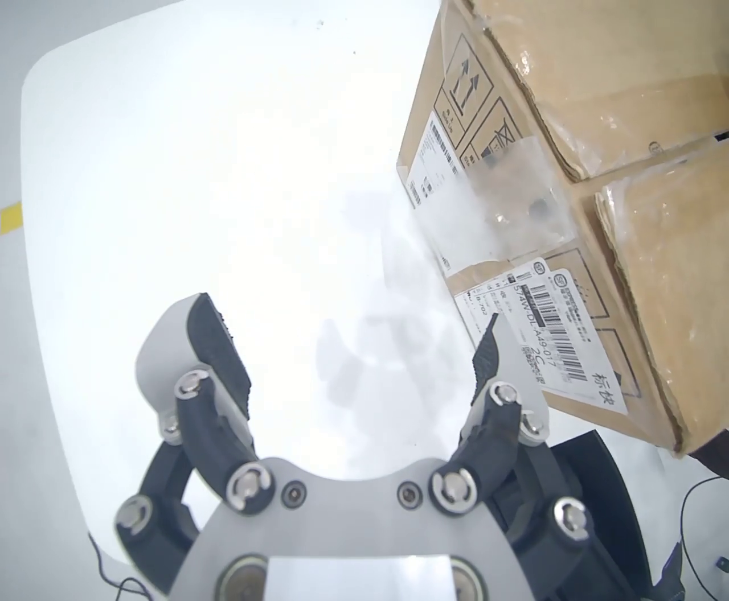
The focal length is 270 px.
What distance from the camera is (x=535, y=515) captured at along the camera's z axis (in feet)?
0.21

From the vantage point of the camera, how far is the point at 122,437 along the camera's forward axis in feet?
0.81

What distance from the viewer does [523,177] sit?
5.05 inches

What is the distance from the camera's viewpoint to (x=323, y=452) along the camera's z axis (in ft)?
0.83

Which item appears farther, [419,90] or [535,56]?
[419,90]

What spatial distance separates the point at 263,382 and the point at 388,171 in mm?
245

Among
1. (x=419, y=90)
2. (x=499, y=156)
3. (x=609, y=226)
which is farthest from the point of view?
(x=419, y=90)

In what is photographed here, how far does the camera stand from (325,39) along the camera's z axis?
0.948 feet

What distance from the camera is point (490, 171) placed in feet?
0.48

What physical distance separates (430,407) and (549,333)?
0.454 feet

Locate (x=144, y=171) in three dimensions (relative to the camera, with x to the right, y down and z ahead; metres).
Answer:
(-0.219, -0.140, 0.271)

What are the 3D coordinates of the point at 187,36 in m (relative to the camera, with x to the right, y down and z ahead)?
(-0.192, -0.309, 0.285)

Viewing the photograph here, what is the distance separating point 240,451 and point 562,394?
0.619ft

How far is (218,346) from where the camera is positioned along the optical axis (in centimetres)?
9.9

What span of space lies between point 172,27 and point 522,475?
0.50 metres

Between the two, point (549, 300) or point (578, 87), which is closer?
point (578, 87)

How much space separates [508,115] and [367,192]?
0.549 feet

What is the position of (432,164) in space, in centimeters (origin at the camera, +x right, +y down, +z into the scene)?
(5.9, -10.7, 20.4)

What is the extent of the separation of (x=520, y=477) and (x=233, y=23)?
470 millimetres

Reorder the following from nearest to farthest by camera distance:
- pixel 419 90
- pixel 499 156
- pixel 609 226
pixel 609 226 < pixel 499 156 < pixel 419 90

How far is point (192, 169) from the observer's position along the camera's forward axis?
0.27m

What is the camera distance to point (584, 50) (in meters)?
0.11

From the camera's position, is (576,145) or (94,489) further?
(94,489)
